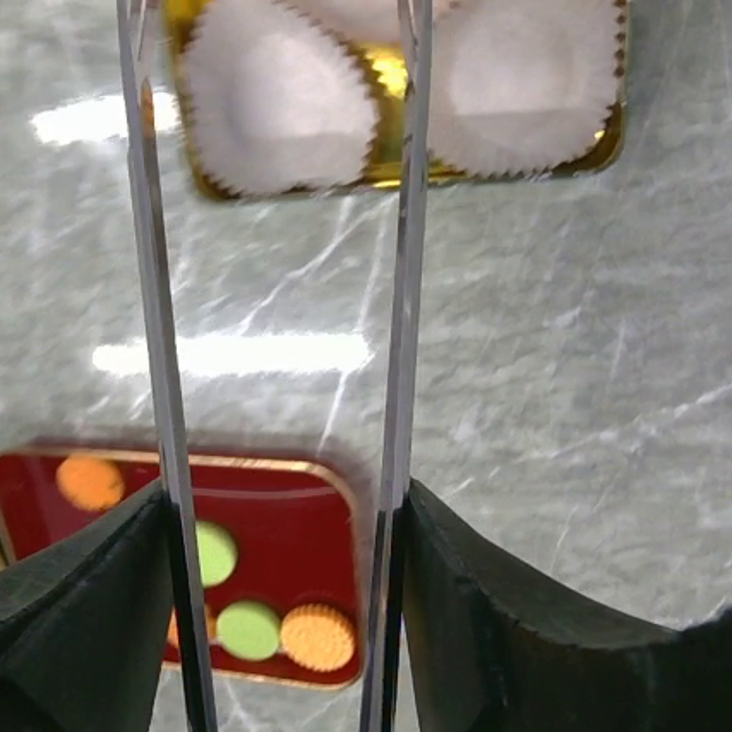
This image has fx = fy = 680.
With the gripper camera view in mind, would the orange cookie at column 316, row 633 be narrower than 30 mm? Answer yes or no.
no
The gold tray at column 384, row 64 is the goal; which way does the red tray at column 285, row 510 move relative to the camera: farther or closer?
closer
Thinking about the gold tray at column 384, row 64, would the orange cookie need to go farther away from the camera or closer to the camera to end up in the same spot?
closer
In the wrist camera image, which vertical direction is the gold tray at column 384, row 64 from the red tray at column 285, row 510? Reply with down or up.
up
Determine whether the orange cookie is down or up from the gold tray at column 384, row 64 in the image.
down
